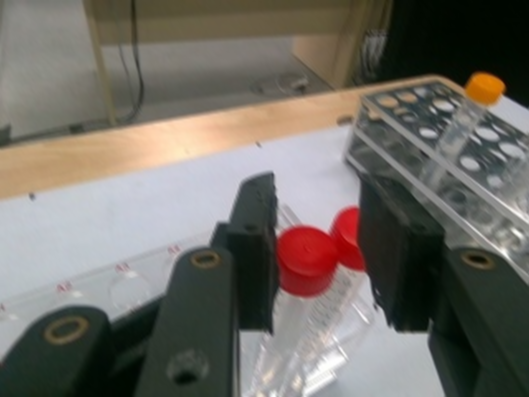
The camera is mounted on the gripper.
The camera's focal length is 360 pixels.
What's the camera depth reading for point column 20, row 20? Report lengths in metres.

2.28 m.

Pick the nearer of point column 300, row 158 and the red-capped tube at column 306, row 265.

The red-capped tube at column 306, row 265.

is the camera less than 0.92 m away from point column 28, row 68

No.

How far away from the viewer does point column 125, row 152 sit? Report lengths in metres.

0.37 m.

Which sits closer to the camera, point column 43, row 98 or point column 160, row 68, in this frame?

Point column 43, row 98.

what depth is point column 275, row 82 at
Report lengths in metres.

2.01 m.

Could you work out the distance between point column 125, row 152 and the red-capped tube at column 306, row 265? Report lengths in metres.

0.32 m.

